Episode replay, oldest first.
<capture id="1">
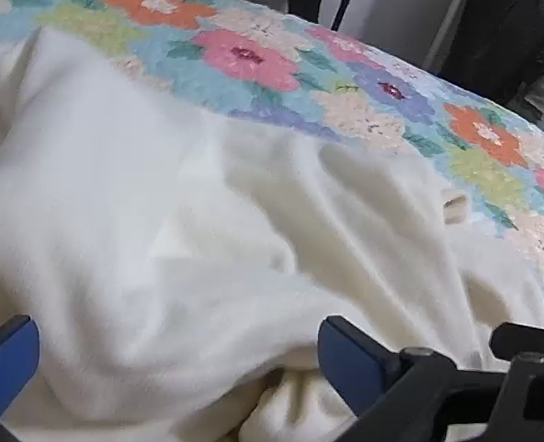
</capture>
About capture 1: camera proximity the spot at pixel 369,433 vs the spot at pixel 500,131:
The spot at pixel 369,433
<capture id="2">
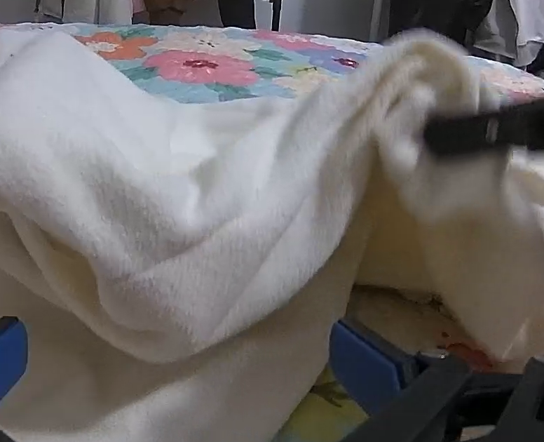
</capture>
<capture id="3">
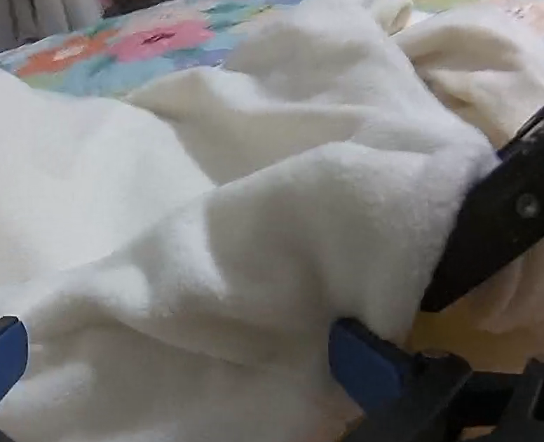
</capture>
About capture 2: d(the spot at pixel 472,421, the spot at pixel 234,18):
116.5 centimeters
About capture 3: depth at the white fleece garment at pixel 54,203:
25.2 centimeters
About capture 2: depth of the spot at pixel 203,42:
77.3 centimeters
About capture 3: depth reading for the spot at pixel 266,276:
13.5 centimeters
